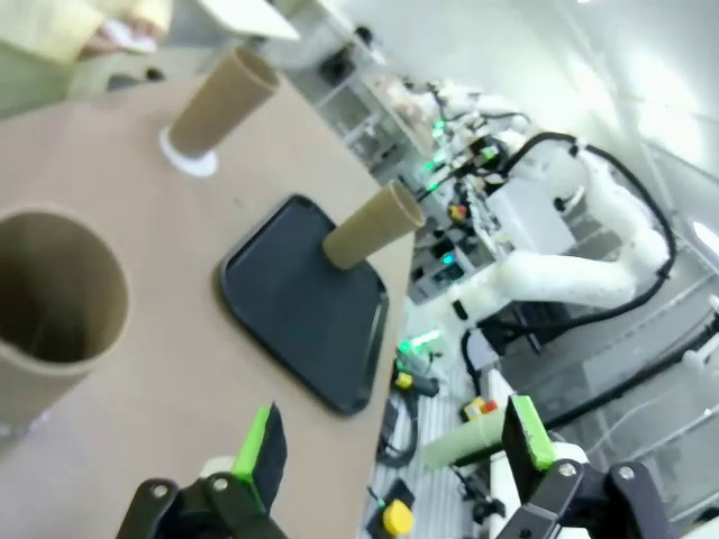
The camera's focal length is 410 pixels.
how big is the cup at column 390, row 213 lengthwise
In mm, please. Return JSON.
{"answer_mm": 173}
